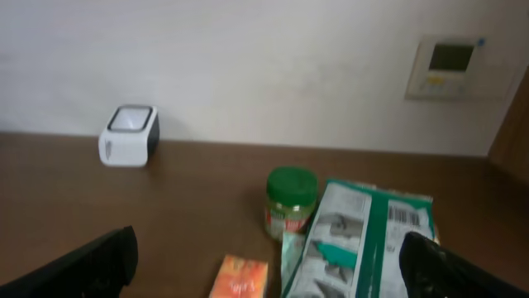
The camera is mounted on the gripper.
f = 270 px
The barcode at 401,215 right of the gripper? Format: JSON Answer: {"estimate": true}
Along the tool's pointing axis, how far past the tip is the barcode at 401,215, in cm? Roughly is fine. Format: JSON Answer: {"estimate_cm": 19}
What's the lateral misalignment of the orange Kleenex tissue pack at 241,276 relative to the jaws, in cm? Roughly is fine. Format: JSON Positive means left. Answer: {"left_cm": 2}
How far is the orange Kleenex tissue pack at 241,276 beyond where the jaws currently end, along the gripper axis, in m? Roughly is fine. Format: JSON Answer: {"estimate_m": 0.12}
